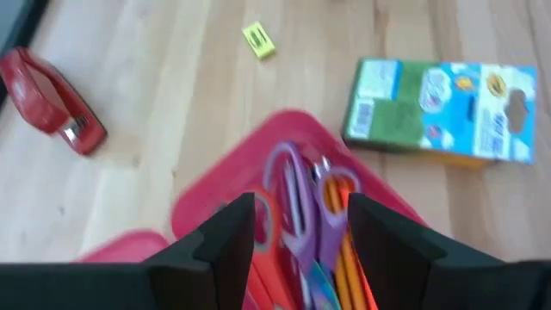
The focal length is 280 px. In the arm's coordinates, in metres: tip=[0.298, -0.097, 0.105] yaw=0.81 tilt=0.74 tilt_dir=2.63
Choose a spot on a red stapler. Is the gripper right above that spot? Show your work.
Red stapler: pixel (52, 108)
Going straight down, the gripper lands at: (323, 231)
Gap right in the picture ≈ -0.255 m
Gap up in the picture ≈ 0.123 m
Picture right, in the arm's axes = (cos(yaw), sin(yaw)) = (cos(0.81), sin(0.81)) = (0.689, 0.724)
Picture up, in the arm's axes = (-sin(yaw), cos(yaw)) = (-0.724, 0.689)
Move = gap right × picture right + gap up × picture up = -0.255 × (0.689, 0.724) + 0.123 × (-0.724, 0.689) = (-0.265, -0.100) m
New position = tip + move = (0.298, -0.097) + (-0.265, -0.100) = (0.033, -0.197) m
Distance to move = √((-0.265)² + (-0.100)²) = 0.283 m
Lined up (within 0.02 m)? 0.283 ≥ 0.02, so no
